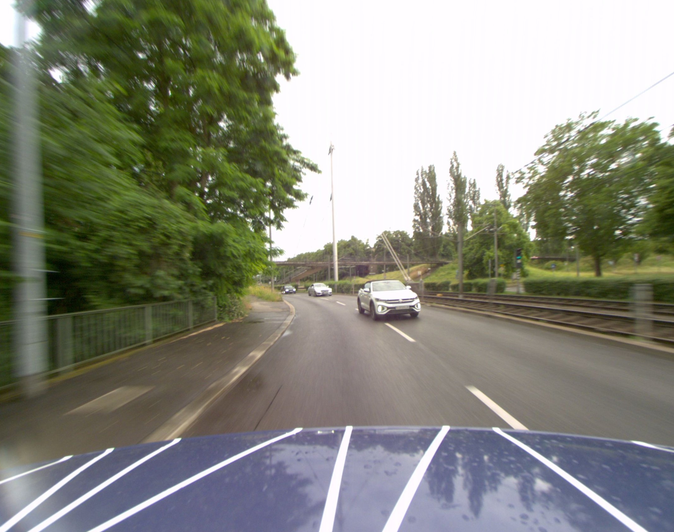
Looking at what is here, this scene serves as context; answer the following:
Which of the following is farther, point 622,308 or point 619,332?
point 622,308

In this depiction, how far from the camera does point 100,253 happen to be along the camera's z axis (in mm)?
6932

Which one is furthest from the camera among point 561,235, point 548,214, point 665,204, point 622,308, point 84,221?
point 561,235

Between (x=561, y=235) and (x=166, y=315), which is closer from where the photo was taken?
(x=166, y=315)

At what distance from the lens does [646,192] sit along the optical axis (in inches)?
825

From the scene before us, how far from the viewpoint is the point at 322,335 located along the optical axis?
9026 millimetres

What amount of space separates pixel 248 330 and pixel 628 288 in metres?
16.9

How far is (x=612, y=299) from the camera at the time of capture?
13.4 metres

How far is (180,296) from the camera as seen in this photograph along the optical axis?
8945 mm

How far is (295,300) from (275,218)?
12312 millimetres

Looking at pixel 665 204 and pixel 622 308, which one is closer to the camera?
pixel 622 308

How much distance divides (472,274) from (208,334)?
54.4 m

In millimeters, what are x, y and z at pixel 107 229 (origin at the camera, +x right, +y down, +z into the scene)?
(-5124, -792, 6717)

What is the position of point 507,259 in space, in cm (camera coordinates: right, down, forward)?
(3054, -115, 5009)

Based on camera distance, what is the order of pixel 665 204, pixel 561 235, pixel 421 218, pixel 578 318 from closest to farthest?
pixel 578 318 < pixel 665 204 < pixel 561 235 < pixel 421 218

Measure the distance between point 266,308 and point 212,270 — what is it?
8951 millimetres

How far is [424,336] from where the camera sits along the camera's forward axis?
7.80 meters

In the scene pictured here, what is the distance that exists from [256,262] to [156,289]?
18.6 feet

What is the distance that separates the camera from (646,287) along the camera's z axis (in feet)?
38.8

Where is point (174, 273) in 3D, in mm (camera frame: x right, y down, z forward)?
(-4872, 244, 8854)

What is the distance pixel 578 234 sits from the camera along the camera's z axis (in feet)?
94.4

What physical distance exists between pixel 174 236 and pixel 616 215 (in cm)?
3175

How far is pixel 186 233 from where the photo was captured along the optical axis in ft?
27.2
